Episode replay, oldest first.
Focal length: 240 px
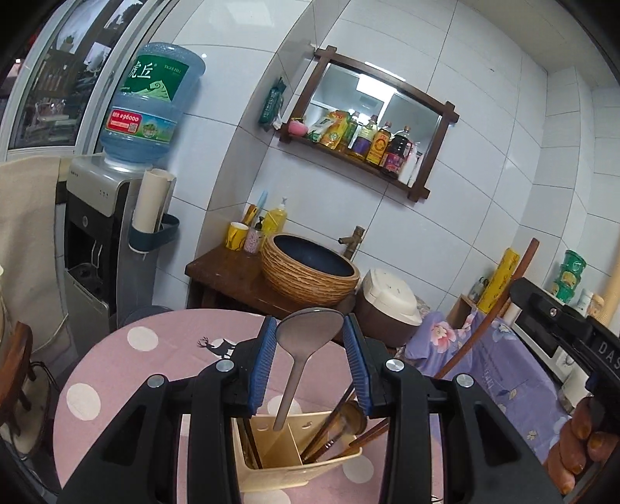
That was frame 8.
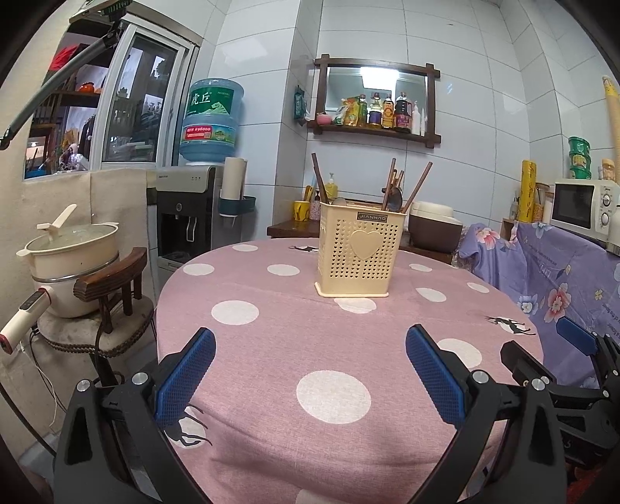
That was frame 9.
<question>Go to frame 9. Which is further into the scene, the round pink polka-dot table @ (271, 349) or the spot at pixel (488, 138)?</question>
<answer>spot at pixel (488, 138)</answer>
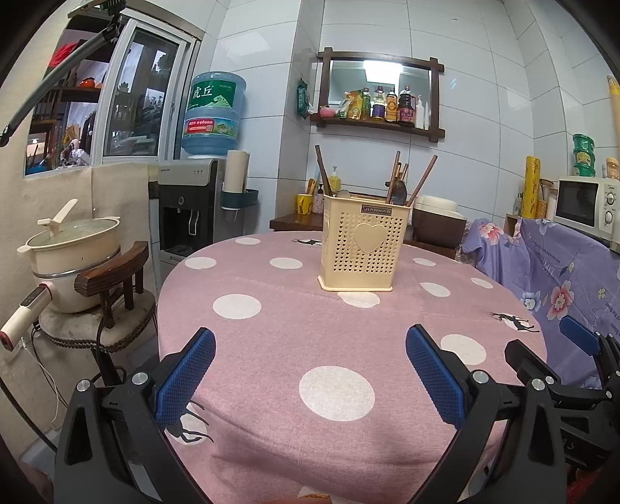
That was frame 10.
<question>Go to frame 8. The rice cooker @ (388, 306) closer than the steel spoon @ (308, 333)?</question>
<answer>No</answer>
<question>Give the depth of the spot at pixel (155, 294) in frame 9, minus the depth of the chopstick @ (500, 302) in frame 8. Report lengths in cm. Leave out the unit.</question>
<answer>86.9</answer>
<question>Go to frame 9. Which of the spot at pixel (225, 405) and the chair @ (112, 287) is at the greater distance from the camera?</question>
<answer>chair @ (112, 287)</answer>
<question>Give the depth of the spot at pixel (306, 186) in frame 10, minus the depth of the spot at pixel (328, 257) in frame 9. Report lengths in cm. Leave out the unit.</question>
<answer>101.3</answer>
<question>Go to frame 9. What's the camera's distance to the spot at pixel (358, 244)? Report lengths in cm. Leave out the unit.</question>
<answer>38.0</answer>
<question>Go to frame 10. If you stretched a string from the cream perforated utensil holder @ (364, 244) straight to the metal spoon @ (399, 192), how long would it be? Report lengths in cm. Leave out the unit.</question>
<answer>12.1</answer>
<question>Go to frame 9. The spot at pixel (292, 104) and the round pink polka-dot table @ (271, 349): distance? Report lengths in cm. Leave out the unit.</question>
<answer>114.8</answer>
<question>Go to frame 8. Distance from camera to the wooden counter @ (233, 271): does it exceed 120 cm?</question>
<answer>No</answer>
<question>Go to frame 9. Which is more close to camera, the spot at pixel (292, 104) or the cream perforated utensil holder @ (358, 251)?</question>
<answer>cream perforated utensil holder @ (358, 251)</answer>
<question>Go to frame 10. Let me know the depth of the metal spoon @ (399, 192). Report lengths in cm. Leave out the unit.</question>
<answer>39.4</answer>
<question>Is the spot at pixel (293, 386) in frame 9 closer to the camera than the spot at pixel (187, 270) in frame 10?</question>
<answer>Yes</answer>
